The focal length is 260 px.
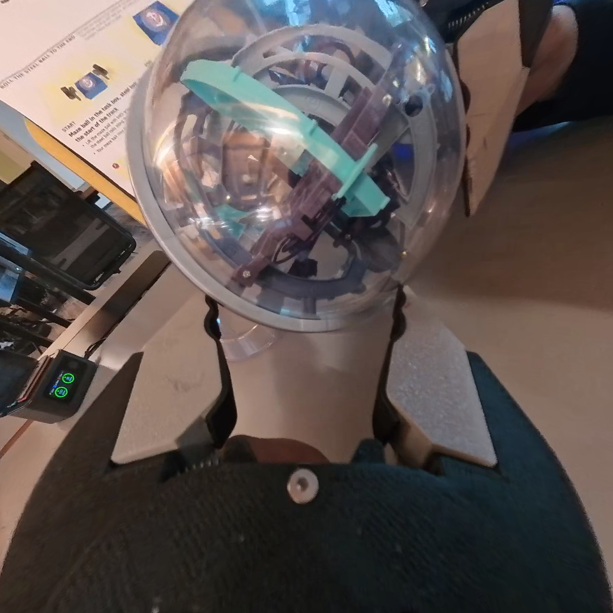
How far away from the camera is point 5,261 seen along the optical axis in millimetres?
506

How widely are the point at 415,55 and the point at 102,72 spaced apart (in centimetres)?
40.1

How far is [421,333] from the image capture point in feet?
0.309

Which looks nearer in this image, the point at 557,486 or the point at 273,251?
the point at 557,486

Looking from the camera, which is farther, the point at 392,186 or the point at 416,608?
the point at 392,186

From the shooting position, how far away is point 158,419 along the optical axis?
0.215 ft

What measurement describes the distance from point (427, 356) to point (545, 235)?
17.8 centimetres

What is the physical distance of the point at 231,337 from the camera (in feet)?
0.853

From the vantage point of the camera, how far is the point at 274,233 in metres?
0.088

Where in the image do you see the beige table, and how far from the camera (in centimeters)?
[514,298], 17.0 centimeters

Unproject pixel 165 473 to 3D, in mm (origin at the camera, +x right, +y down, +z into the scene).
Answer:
(-31, 36, 56)

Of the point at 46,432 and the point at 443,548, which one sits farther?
the point at 46,432

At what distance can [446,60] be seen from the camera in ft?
0.313

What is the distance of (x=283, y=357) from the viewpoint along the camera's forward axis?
22.8 cm

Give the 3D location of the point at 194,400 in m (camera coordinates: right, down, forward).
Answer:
(-0.031, 0.026, 0.070)

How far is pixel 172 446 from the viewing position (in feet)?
0.197

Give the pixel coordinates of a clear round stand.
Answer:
(247, 341)

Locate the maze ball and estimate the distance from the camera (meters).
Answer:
(298, 166), 0.083 meters

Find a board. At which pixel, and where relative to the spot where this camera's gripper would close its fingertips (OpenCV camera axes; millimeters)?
(66, 66), offset (-273, -258, 140)

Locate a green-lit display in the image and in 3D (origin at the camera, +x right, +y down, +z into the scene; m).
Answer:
(63,388), at (-0.298, 0.100, 0.315)

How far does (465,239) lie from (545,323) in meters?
0.089
